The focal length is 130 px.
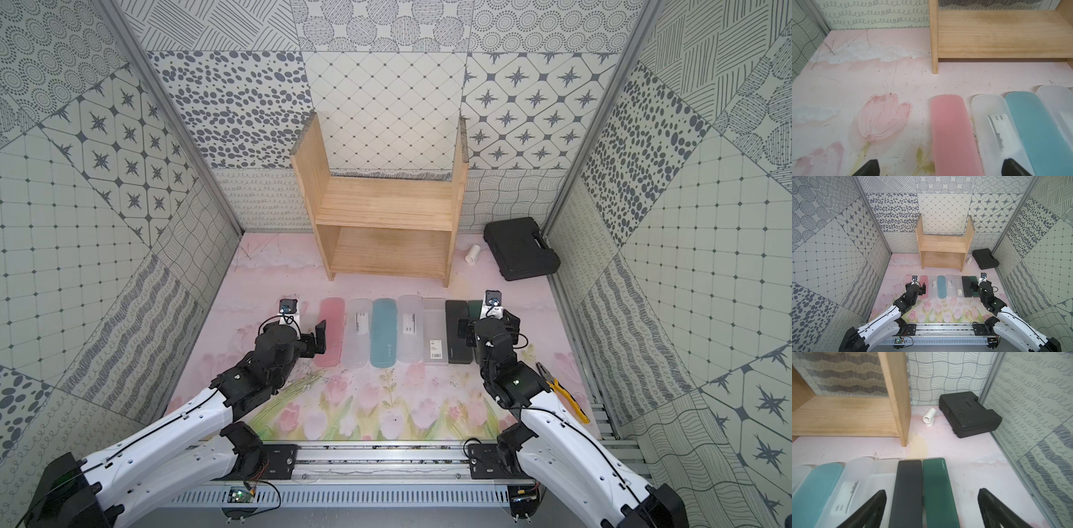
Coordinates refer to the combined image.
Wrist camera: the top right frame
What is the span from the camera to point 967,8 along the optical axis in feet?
1.584

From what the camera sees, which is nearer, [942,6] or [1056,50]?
[1056,50]

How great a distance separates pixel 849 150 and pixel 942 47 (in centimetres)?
27.2

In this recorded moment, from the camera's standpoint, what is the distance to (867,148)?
0.817 feet

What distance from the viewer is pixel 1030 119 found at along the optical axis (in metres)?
0.248

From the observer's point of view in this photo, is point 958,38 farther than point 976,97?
Yes

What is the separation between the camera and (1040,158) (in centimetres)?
20.6

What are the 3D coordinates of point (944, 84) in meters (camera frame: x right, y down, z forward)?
(0.030, -0.008, 0.331)

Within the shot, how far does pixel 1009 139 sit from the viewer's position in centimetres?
23.4

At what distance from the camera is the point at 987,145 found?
0.787 feet

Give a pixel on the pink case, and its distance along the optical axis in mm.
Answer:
[950,140], 241 mm

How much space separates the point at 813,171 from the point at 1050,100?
1.553ft

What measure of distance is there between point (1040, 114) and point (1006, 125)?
77 millimetres

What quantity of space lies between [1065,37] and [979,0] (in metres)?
0.283

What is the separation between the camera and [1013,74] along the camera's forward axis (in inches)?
13.32

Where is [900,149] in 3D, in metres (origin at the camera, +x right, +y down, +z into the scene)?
(-0.059, 0.107, 0.244)

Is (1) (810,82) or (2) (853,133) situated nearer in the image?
(2) (853,133)

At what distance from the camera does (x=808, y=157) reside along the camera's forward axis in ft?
0.810
